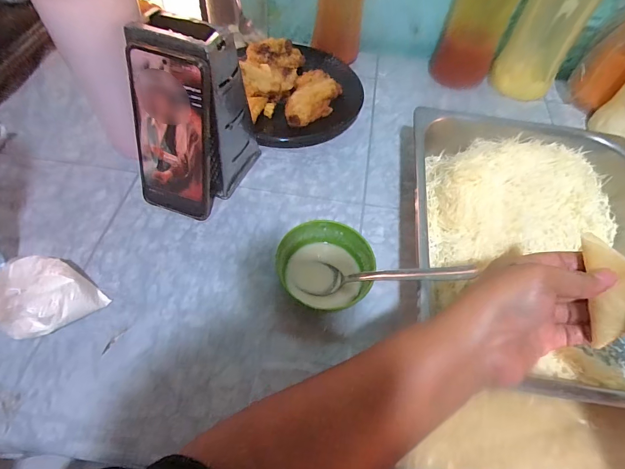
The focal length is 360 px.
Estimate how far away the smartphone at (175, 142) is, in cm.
36.6
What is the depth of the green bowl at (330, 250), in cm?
36.3
